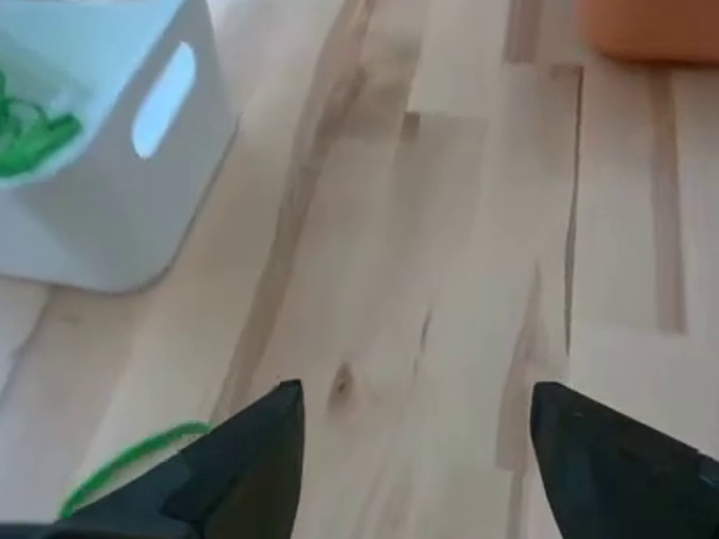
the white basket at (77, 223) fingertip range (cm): 16.0
